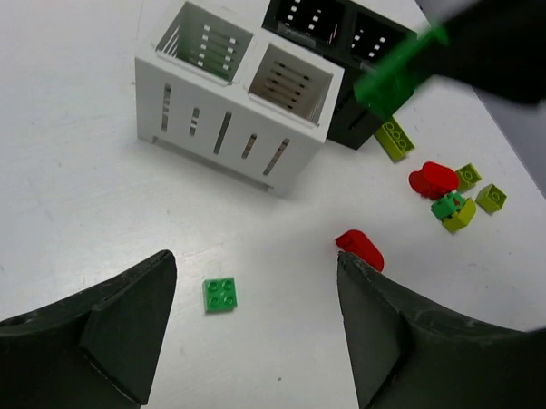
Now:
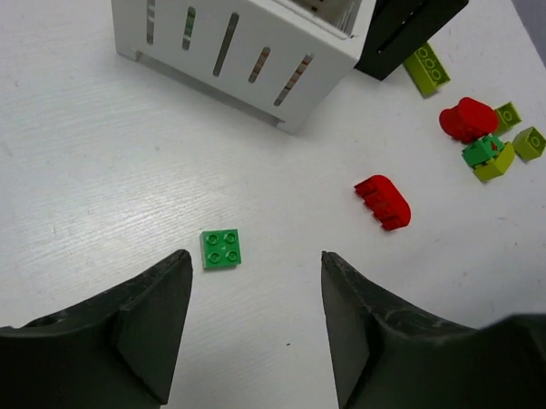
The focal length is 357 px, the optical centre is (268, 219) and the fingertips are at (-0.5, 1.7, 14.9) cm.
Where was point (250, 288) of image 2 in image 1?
[245, 329]
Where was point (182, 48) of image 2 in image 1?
[189, 134]
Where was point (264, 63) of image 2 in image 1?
[253, 143]
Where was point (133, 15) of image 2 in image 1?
[152, 110]
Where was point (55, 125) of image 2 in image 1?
[88, 195]
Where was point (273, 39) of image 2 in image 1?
[258, 128]
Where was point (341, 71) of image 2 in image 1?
[312, 150]
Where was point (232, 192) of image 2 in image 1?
[230, 247]
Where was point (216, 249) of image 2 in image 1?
[216, 294]
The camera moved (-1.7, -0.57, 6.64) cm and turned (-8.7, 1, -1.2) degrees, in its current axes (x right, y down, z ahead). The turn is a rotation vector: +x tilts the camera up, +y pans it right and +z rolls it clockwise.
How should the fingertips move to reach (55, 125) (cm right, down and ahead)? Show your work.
Match in image 1: (88, 195)
Lens distortion: small
Without the rotation = (88, 195) rotated by (8.7, -1, 1.2) degrees = (77, 135)
Disparity in x = 77 - 55 = 22 px
Pixels from centre = 77 - 268 = -191 px
Depth = (focal length * move right - pixels from centre * move ahead) / disparity = (357 * (-1.7) - (-191) * 6.64) / 22 = (-606.9 - (-1268.24)) / 22 = 661.34 / 22 = 30.1 cm
Right of the camera ~ -18.1 cm
Down from the camera ~ -8.0 cm
From the fingertips = (right, down, depth) - fingertips = (-18.1, -8.0, 30.1) - (-0.5, 1.7, 14.9) = (-17.6, -9.7, 15.2) cm
Would the fingertips close on that exact spot? no
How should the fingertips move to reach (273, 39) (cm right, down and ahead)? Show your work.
Match in image 1: (258, 128)
Lens distortion: small, but the point shifts too little to triangulate reliably
Depth by eye ~ 26.6 cm
Right of the camera = (x - centre x) * depth / focal length = (273 - 268) * 26.6 / 357 = 0.4 cm
Down from the camera = (y - centre y) * depth / focal length = (39 - 219) * 26.6 / 357 = -13.4 cm
From the fingertips = (right, down, depth) - fingertips = (0.4, -13.4, 26.6) - (-0.5, 1.7, 14.9) = (0.9, -15.1, 11.7) cm
Would the fingertips close on that exact spot? no
